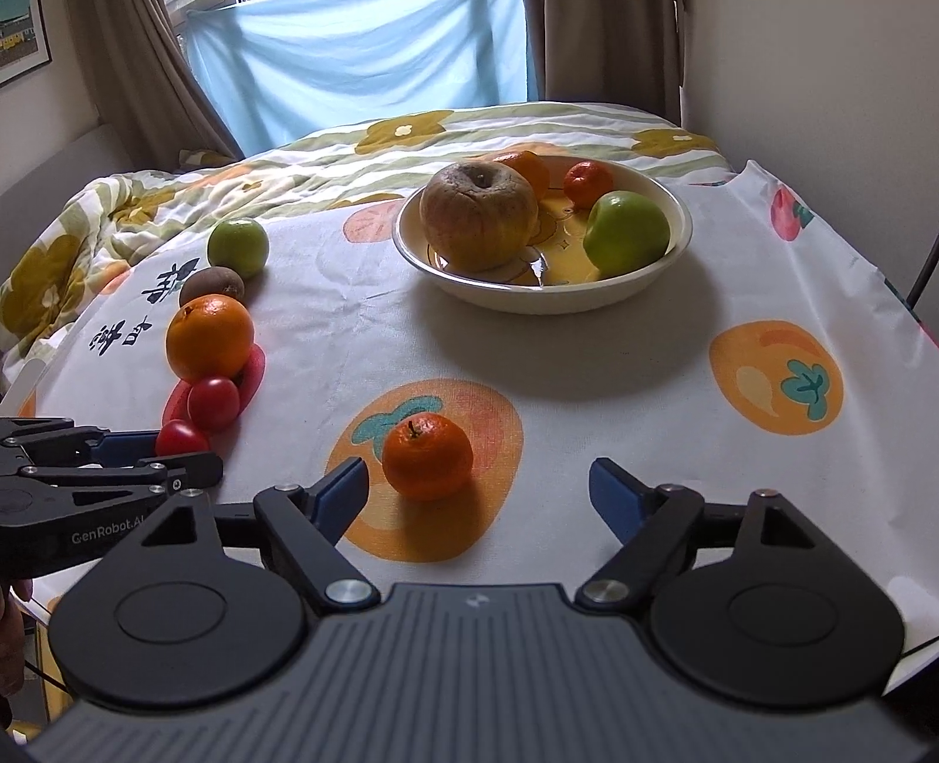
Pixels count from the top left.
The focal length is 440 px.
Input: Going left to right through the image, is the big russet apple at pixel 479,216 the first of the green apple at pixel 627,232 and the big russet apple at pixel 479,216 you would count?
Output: Yes
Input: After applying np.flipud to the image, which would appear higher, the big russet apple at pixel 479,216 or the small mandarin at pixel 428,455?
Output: The small mandarin
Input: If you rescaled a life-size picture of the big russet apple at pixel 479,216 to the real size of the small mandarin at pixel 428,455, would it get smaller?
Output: Yes
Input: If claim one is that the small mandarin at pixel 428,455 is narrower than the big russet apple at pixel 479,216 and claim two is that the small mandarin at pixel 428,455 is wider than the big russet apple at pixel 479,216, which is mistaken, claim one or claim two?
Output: Claim two
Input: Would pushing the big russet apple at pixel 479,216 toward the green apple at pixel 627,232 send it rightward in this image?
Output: Yes
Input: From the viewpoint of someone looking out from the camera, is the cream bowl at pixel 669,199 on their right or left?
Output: Right
